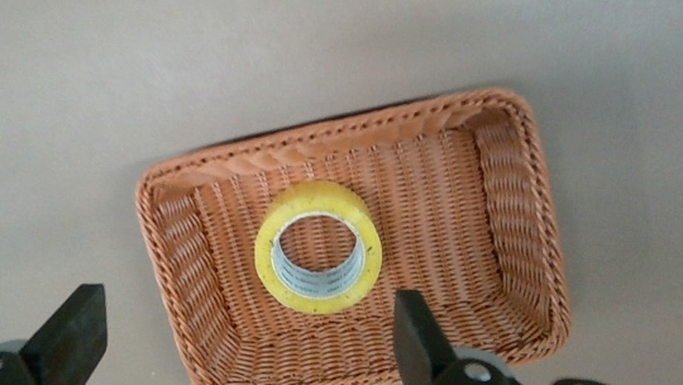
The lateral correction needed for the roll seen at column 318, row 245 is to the right.
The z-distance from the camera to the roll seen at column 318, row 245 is 487 mm.
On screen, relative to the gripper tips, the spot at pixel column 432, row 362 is lower.
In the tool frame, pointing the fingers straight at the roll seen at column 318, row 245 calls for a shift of 45 mm right and 79 mm down.
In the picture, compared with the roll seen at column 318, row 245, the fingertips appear lower.
